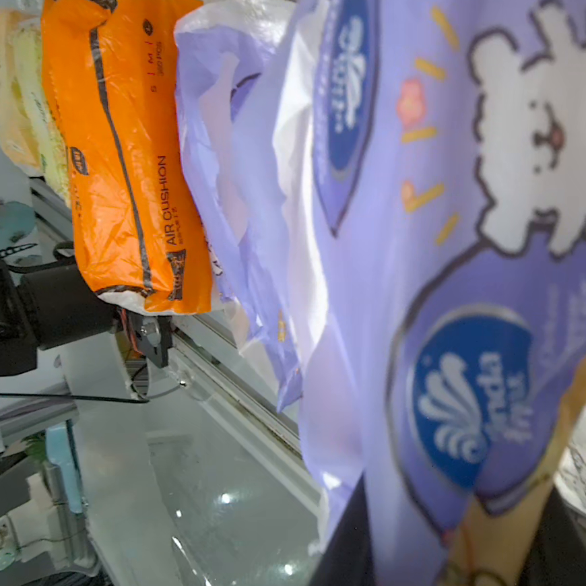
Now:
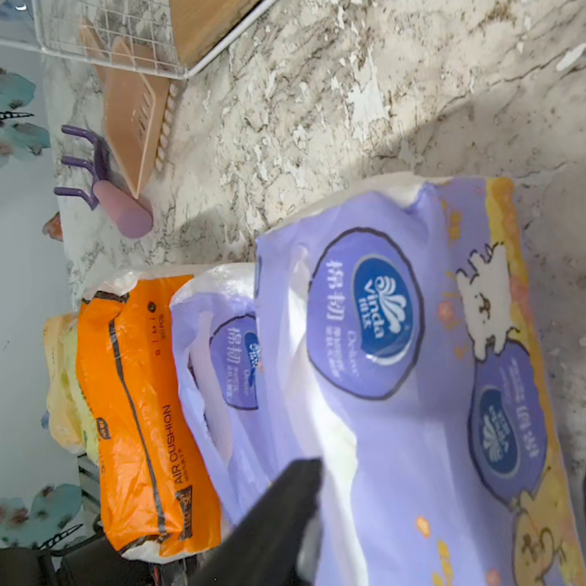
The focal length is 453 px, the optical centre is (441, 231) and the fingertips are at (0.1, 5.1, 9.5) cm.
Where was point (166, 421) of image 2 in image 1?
[160, 174]
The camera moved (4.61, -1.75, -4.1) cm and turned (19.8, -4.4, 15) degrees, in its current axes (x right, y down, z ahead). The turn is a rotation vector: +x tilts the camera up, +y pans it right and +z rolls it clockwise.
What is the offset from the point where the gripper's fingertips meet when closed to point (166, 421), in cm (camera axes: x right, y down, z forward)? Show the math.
Match in image 1: (160, 174)
Lens distortion: small
With the camera's turn undone = (160, 174) rotated by (-19.8, 4.4, -15) degrees = (210, 401)
Shift in x = 210 − 166 = 44 px
Pixels from centre = 210 − 441 = -231 px
Depth = (focal length × move right − pixels from centre × move ahead) ÷ shift = (453 × 4.61 − (-231) × (-4.1)) ÷ 44 = (2088.33 − 947.1) ÷ 44 = 1141.23 ÷ 44 = 25.9 cm
Right of the camera ≈ -15.8 cm
Down from the camera ≈ 10.2 cm
Offset = (right, down, depth) − fingertips = (-15.8, 10.2, 25.9) − (0.1, 5.1, 9.5) = (-15.9, 5.1, 16.4) cm
Would closing now pinch that exact spot? no
